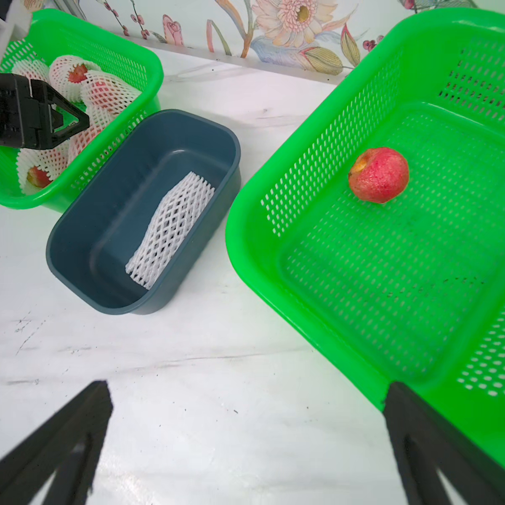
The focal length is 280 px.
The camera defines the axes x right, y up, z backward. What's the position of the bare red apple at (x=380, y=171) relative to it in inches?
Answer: 5.5, 2.8, -11.7
